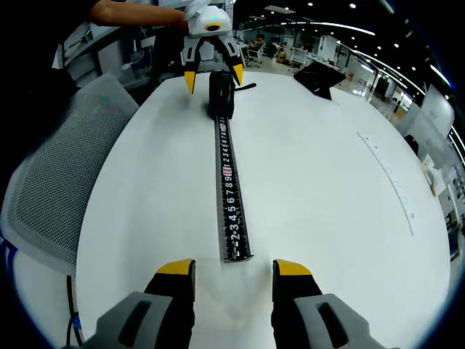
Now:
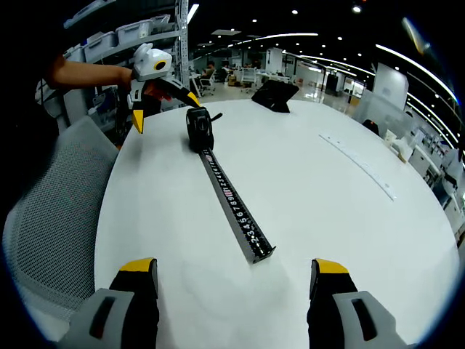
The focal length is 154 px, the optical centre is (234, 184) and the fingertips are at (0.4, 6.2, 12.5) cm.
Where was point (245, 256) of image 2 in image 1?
[219, 252]
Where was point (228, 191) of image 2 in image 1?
[228, 169]
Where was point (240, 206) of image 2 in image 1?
[235, 190]
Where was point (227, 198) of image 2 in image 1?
[223, 178]
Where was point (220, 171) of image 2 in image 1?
[229, 144]
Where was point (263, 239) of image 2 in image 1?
[244, 240]
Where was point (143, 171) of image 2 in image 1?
[153, 133]
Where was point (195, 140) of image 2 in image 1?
[214, 106]
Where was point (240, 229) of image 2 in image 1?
[224, 219]
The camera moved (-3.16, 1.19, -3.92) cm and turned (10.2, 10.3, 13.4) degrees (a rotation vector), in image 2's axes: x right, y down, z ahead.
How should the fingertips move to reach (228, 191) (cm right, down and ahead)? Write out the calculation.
Match in image 1: (228, 169)
Lens distortion: small
Corrected for the turn = (228, 169) rotated by (-10.2, -10.3, -13.4) degrees = (200, 201)
Disparity in x = 200 - 228 = -28 px
Pixels from centre = 200 - 234 = -34 px
Depth = (focal length × move right - pixels from centre × move ahead) / disparity = (154 × (-3.16) - (-34) × (-3.92)) / (-28) = (-486.64 - 133.28) / (-28) = -619.92 / (-28) = 22.1 cm
Right of the camera = (x - centre x) × depth / focal length = (228 - 234) × 22.1 / 154 = -0.9 cm
Down from the camera = (y - centre y) × depth / focal length = (191 - 184) × 22.1 / 154 = 1.0 cm
Offset = (right, down, depth) - fingertips = (-0.9, 1.0, 22.1) - (0.4, 6.2, 12.5) = (-1.3, -5.2, 9.6) cm
If I closed now, would that point be between the fingertips? no
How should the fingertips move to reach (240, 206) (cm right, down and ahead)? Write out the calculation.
Match in image 1: (235, 190)
Lens distortion: small
Corrected for the turn = (235, 190) rotated by (-10.2, -10.3, -13.4) degrees = (212, 221)
Disparity in x = 212 - 240 = -28 px
Pixels from centre = 212 - 234 = -22 px
Depth = (focal length × move right - pixels from centre × move ahead) / disparity = (154 × (-3.16) - (-22) × (-3.92)) / (-28) = (-486.64 - 86.24) / (-28) = -572.88 / (-28) = 20.5 cm
Right of the camera = (x - centre x) × depth / focal length = (240 - 234) × 20.5 / 154 = 0.8 cm
Down from the camera = (y - centre y) × depth / focal length = (206 - 184) × 20.5 / 154 = 2.9 cm
Offset = (right, down, depth) - fingertips = (0.8, 2.9, 20.5) - (0.4, 6.2, 12.5) = (0.4, -3.3, 8.0) cm
If I closed now, would that point be between the fingertips? no
